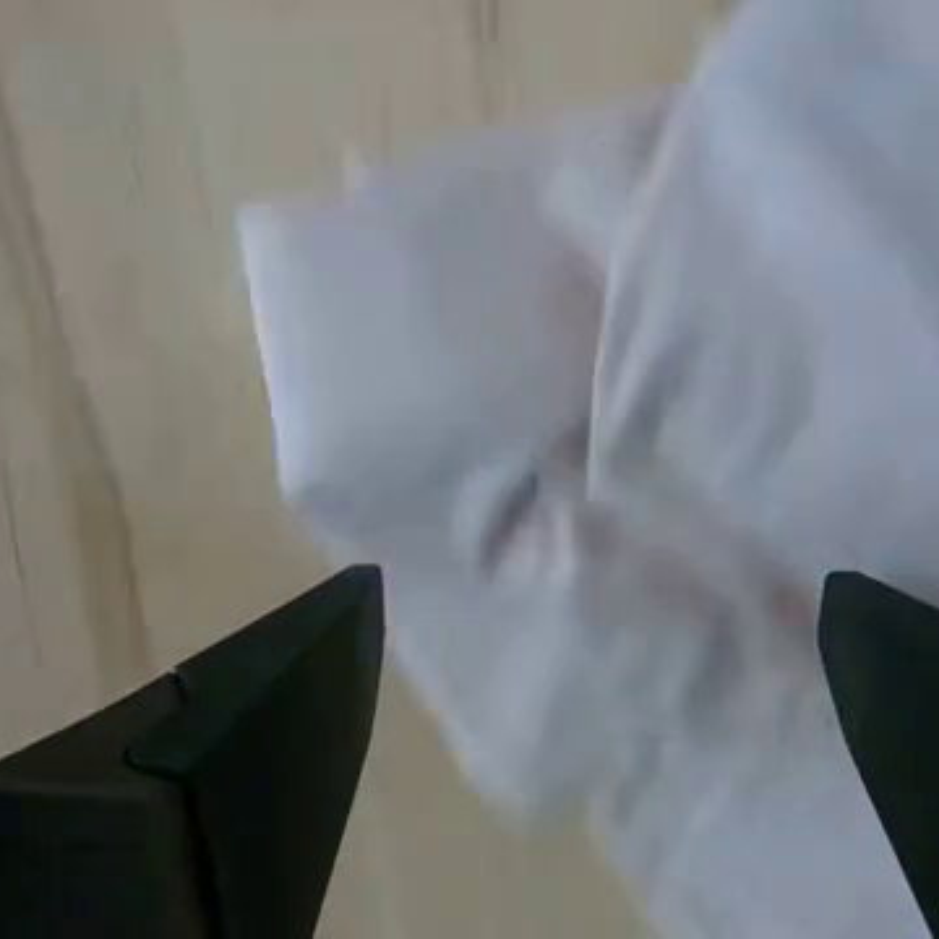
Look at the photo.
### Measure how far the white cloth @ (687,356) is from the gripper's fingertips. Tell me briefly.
Close to 4.1 centimetres.

